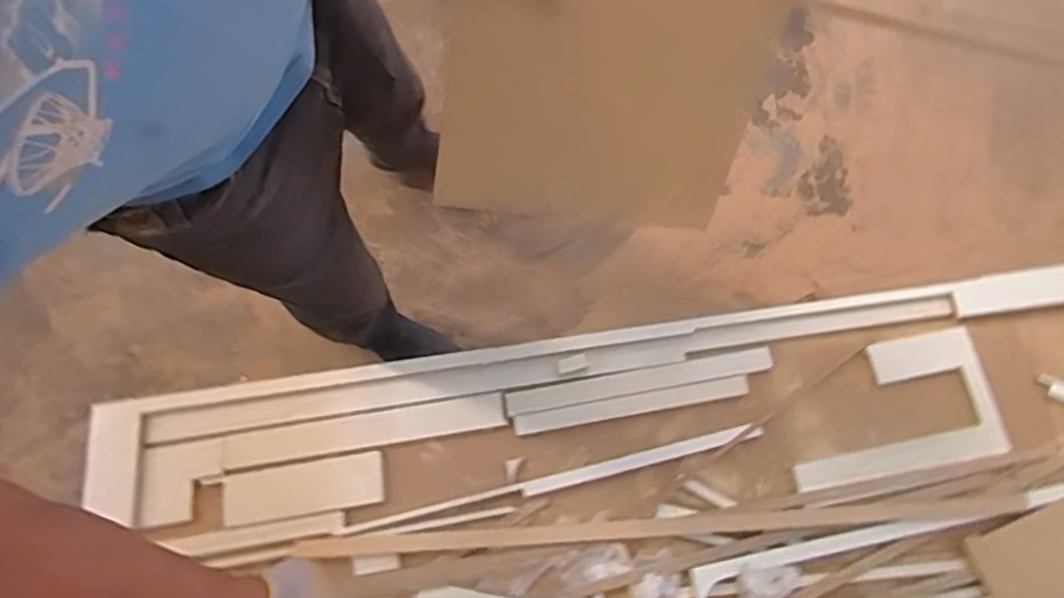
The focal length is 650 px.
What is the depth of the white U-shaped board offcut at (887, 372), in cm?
116.7
